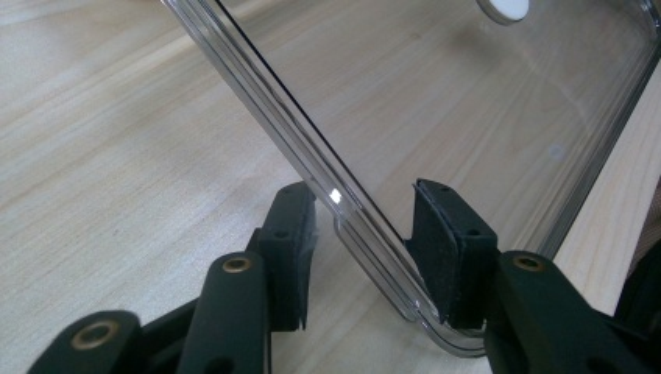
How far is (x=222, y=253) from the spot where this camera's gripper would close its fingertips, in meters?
0.052

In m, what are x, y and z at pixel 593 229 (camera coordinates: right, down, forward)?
(0.126, 0.020, 0.161)

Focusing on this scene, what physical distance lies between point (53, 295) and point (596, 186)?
0.779ft

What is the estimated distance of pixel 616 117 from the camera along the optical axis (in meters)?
0.203

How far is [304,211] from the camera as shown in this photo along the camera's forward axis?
8.6 centimetres

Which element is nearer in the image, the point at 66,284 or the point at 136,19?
the point at 66,284

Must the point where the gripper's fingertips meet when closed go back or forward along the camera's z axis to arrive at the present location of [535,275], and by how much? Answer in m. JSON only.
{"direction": "back", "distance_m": 0.048}

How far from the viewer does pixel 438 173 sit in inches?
6.18

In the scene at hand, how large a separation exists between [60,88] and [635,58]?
34.1 cm

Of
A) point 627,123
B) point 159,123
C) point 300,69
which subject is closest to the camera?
point 159,123

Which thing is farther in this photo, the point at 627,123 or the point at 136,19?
the point at 627,123

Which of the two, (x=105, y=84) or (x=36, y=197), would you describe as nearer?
(x=36, y=197)

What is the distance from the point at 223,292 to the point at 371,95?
0.428 feet

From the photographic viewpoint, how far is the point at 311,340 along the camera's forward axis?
0.380 ft

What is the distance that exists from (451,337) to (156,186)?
0.376 ft

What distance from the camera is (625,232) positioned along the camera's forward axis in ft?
0.536

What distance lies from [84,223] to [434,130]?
0.151 m

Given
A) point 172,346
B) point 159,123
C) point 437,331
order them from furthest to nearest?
1. point 159,123
2. point 437,331
3. point 172,346

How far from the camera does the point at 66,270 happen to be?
0.109m

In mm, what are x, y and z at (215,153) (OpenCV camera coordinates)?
(-47, -14, 138)

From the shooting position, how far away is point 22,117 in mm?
127

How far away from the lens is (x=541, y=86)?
0.656 ft

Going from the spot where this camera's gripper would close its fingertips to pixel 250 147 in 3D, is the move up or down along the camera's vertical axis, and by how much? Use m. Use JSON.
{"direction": "up", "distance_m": 0.024}

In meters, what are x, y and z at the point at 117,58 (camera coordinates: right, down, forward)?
(-0.093, -0.056, 0.146)

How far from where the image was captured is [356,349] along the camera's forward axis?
0.385 ft

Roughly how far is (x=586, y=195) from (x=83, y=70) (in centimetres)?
24.1

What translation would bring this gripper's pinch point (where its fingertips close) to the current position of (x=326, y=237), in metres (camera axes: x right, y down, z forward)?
(-0.011, 0.010, 0.002)
